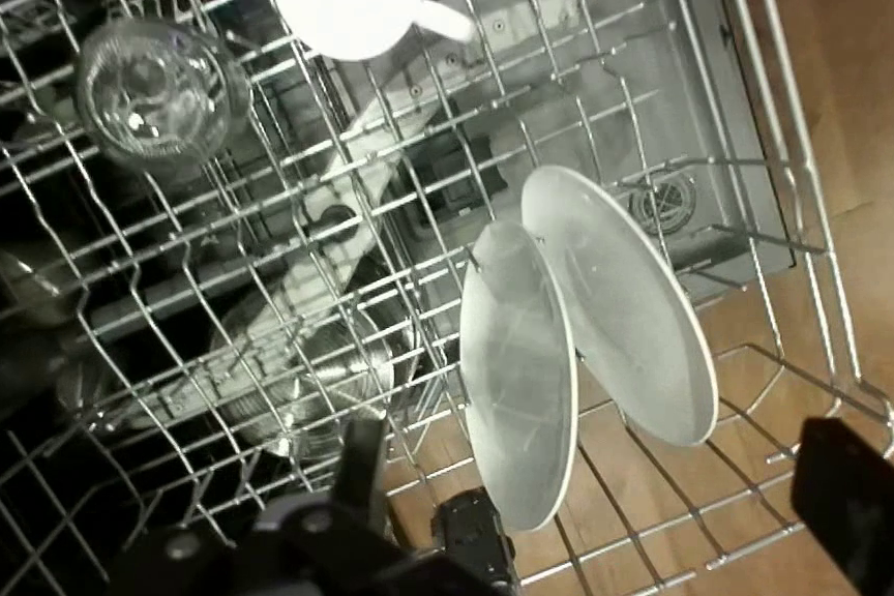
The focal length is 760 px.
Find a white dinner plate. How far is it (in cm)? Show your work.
Pixel: (639, 337)
Opposite edges: (554, 167), (693, 444)
Apparent span = √((693 - 554)² + (444 - 167)²) = 310 px
Physical span ≈ 18.8 cm
Distance = focal length × physical span / apparent span = 760 × 18.8 / 310 = 46.1 cm
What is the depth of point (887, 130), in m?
1.127
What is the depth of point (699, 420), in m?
0.445
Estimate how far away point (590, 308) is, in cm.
51.8
